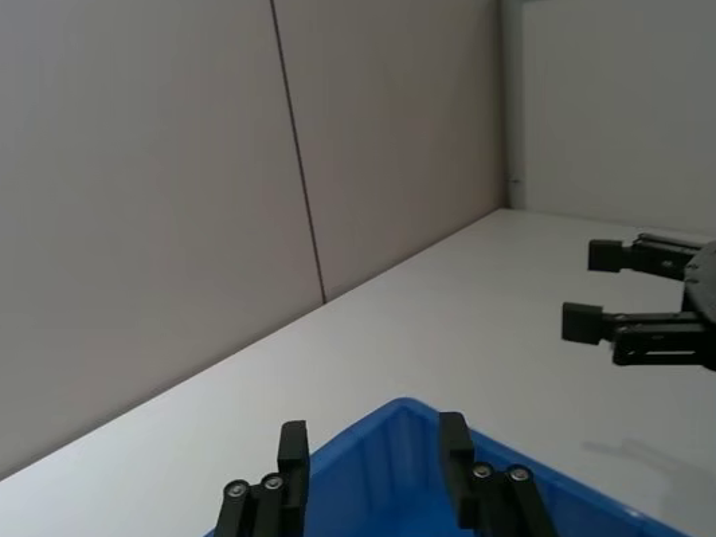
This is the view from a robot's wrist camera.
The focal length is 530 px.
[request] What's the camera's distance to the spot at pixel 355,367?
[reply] 53.5 cm
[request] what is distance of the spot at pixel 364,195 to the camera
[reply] 69.4 cm
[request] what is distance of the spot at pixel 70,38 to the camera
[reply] 41.3 cm
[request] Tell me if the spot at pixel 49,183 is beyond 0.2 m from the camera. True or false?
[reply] true
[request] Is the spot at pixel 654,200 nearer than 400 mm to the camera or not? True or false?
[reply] false
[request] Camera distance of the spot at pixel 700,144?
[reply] 69.7 cm
